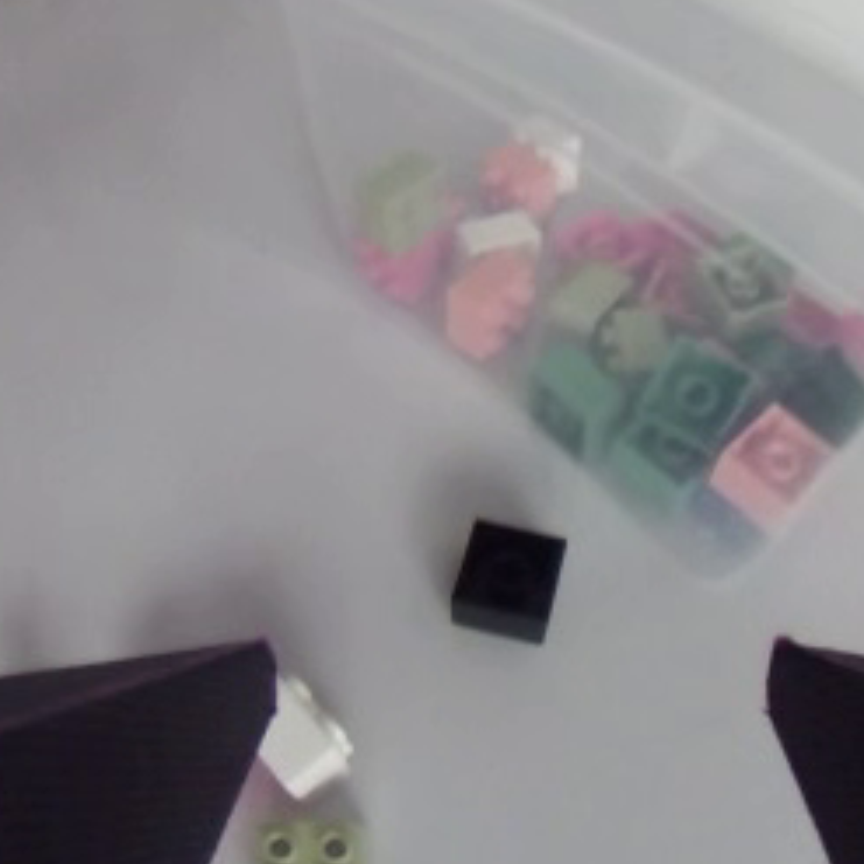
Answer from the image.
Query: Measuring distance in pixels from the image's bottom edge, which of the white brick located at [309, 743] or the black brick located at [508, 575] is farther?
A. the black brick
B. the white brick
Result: A
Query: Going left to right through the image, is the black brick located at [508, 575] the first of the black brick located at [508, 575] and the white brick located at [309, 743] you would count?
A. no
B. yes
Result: A
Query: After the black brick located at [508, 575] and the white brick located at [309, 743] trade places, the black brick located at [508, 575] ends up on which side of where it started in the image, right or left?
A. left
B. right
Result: A
